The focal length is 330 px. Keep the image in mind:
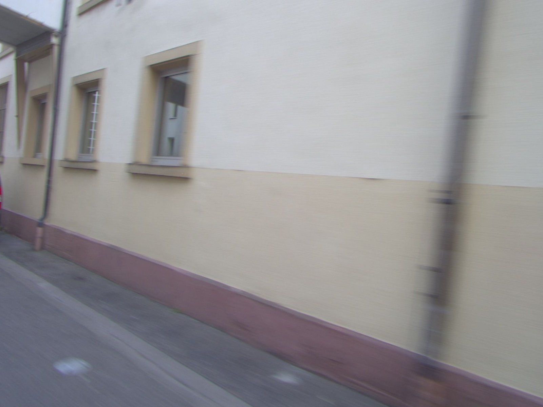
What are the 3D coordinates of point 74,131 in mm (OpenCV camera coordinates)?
(-3925, -1392, 6962)

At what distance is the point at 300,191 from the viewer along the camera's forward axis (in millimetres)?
3350

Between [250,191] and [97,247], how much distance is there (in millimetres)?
3480

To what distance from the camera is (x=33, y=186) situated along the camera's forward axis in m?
8.11

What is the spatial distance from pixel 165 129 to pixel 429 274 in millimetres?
4615

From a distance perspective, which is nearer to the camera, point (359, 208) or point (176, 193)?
point (359, 208)

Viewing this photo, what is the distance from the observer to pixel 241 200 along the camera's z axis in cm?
386

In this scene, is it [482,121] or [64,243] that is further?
[64,243]

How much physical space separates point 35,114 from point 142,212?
5737 millimetres

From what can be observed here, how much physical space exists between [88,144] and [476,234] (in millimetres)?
7274

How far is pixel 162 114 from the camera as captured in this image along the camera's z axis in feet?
18.0

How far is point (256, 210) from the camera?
12.2ft

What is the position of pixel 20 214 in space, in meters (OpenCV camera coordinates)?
(-6.08, 0.27, 8.46)

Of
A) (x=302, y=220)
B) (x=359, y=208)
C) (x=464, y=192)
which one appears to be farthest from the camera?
(x=302, y=220)

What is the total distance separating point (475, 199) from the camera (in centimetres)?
237

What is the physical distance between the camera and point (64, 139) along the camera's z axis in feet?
23.1

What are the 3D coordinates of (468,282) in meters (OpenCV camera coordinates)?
(1.43, 0.55, 2.35)

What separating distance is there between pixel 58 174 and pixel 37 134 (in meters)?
2.26

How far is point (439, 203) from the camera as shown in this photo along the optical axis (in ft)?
8.04

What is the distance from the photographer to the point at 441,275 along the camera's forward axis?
2379mm

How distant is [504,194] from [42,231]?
8.18 metres

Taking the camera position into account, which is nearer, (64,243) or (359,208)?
(359,208)

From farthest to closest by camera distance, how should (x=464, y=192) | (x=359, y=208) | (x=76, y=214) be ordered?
(x=76, y=214) → (x=359, y=208) → (x=464, y=192)
